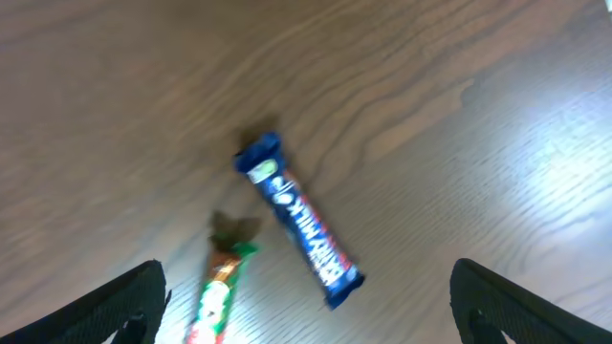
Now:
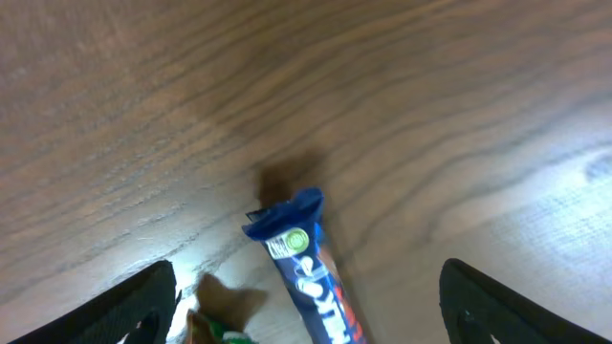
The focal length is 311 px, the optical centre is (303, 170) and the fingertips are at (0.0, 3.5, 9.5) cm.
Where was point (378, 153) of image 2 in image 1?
[313, 109]
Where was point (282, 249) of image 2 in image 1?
[259, 175]
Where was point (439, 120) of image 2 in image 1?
[348, 81]
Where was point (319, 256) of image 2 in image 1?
[285, 175]
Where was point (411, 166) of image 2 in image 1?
[337, 115]
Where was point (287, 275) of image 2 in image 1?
[265, 193]
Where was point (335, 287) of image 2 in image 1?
[300, 196]
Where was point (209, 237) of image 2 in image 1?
[214, 184]
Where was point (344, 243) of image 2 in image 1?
[305, 174]
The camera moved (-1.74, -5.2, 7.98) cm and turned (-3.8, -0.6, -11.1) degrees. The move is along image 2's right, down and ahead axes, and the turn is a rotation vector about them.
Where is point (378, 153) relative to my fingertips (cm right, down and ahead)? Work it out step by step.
In image 1: (313, 109)
Lens distortion: small
Corrected for the turn = (313, 109) rotated by (3.8, 0.6, 11.1) degrees = (330, 91)
Parallax in y = 91 - 153 = -62 px
Pixels from centre = 91 - 170 = -79 px
Depth = (focal length · move down - pixels from centre · move ahead) / parallax = (311 · (-5.2) - (-79) · 7.98) / (-62) = (-1617.2 - (-630.42)) / (-62) = -986.78 / (-62) = 15.9 cm
Right of the camera = (x - centre x) · depth / focal length = (378 - 303) · 15.9 / 311 = 3.8 cm
Down from the camera = (y - centre y) · depth / focal length = (153 - 170) · 15.9 / 311 = -0.9 cm
From the fingertips = (right, down, depth) - fingertips = (3.8, -0.9, 15.9) - (0.0, 3.5, 9.5) = (3.8, -4.4, 6.4) cm
Is that point where the fingertips would close? no
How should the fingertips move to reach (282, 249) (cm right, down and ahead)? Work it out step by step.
In image 1: (259, 175)
Lens distortion: small
Corrected for the turn = (259, 175) rotated by (3.8, 0.6, 11.1) degrees = (264, 146)
Parallax in y = 146 - 249 = -103 px
Pixels from centre = 146 - 170 = -24 px
Depth = (focal length · move down - pixels from centre · move ahead) / parallax = (311 · (-5.2) - (-24) · 7.98) / (-103) = (-1617.2 - (-191.52)) / (-103) = -1425.68 / (-103) = 13.8 cm
Right of the camera = (x - centre x) · depth / focal length = (282 - 303) · 13.8 / 311 = -0.9 cm
Down from the camera = (y - centre y) · depth / focal length = (249 - 170) · 13.8 / 311 = 3.5 cm
From the fingertips = (right, down, depth) - fingertips = (-0.9, 3.5, 13.8) - (0.0, 3.5, 9.5) = (-0.9, 0.0, 4.3) cm
Is that point where the fingertips would close? no
